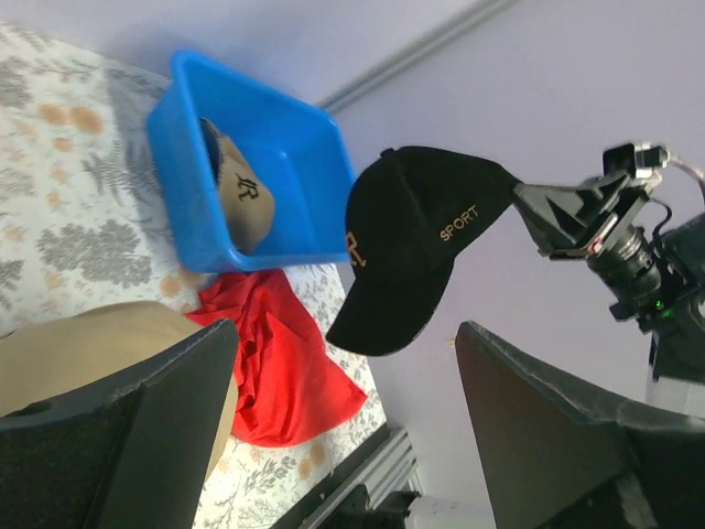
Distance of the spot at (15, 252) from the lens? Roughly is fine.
Close to 437 millimetres.
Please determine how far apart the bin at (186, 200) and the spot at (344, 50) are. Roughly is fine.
440 millimetres
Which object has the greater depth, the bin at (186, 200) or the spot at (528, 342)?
The spot at (528, 342) sits farther back.
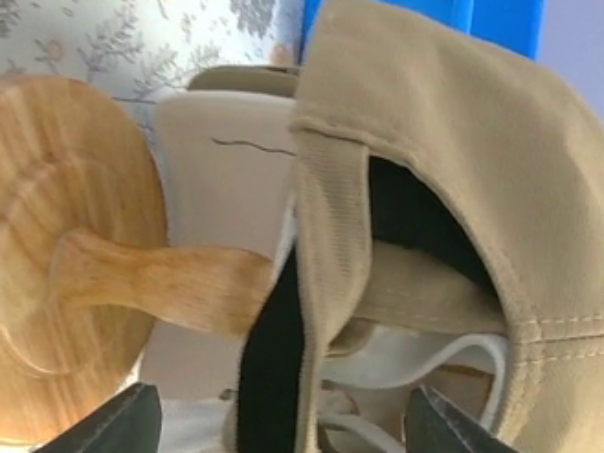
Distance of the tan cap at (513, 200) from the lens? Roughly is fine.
Close to 177 millimetres.
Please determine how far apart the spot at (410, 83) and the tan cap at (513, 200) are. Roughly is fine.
39 millimetres
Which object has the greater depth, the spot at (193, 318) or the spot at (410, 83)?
The spot at (193, 318) sits farther back.
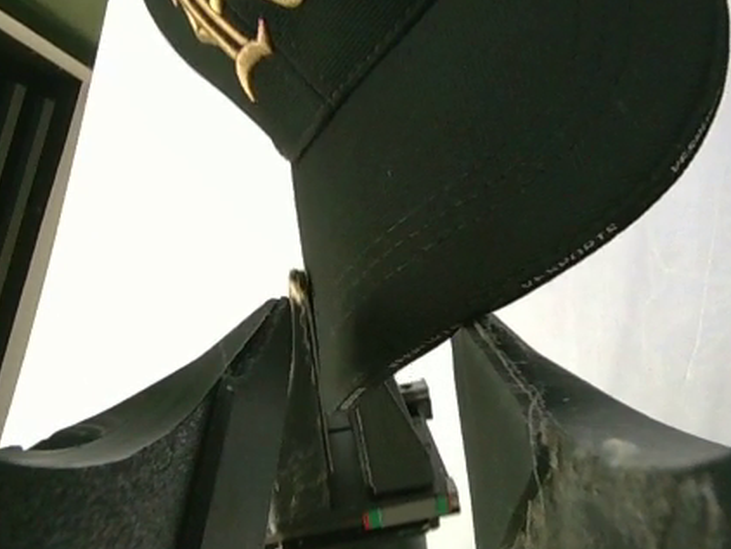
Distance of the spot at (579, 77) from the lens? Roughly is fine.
Close to 116 millimetres.
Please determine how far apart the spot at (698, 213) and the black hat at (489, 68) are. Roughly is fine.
629 millimetres
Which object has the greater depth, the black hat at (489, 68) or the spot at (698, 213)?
The spot at (698, 213) sits farther back.
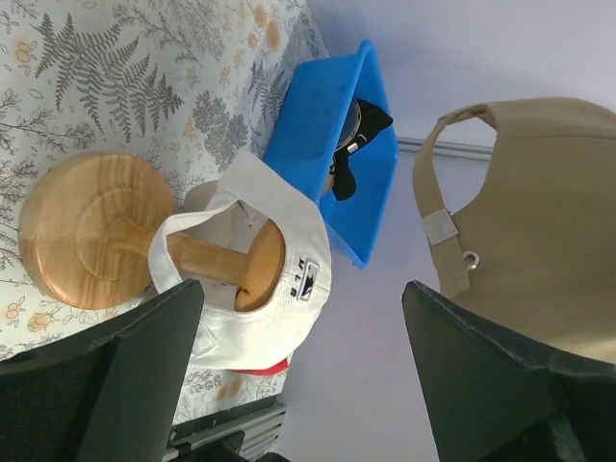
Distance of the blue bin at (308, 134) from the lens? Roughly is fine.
Close to 567 millimetres.
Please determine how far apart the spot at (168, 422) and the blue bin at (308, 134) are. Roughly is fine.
501 millimetres
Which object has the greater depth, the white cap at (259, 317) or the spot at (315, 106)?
The spot at (315, 106) sits farther back.
